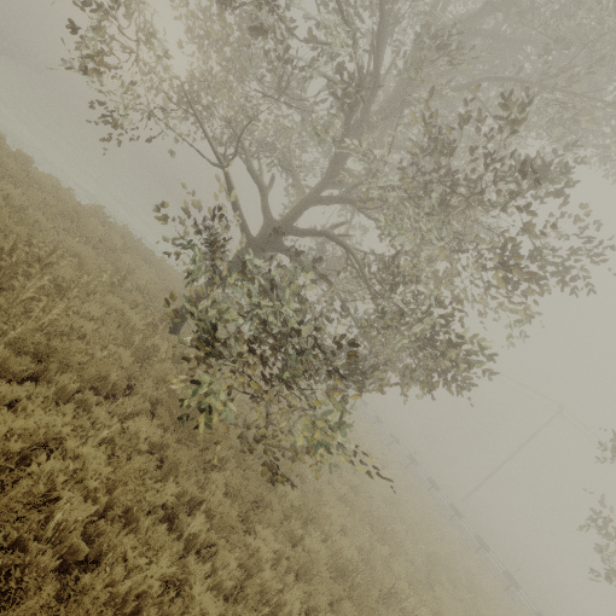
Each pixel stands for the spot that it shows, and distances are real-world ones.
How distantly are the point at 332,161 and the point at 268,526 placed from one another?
8016 mm

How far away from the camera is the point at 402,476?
19.8 metres

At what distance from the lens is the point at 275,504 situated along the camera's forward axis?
22.5 ft

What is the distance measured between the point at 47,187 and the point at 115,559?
11557 mm

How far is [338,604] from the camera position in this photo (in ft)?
19.8

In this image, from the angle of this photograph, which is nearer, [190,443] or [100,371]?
[100,371]

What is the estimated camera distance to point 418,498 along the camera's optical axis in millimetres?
19168

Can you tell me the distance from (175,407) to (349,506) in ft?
20.5

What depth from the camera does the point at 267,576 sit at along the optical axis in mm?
5174

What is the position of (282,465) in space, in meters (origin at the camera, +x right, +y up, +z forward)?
(-0.60, -3.73, 8.84)

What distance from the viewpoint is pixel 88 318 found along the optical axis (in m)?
7.43

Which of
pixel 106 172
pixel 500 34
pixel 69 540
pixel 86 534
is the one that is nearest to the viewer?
pixel 69 540

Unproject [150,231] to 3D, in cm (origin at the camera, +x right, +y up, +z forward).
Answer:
(-977, 466, 2456)

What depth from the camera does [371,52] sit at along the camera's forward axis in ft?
26.8

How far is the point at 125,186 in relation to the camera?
33.6 metres

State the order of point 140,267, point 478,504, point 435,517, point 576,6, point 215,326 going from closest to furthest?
point 215,326
point 576,6
point 140,267
point 435,517
point 478,504

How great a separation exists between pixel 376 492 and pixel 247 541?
8.53m

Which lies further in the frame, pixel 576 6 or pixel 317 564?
pixel 576 6

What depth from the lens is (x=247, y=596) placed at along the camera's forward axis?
4649 millimetres

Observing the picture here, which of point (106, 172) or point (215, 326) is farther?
point (106, 172)

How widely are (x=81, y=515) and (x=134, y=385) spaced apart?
12.7 ft
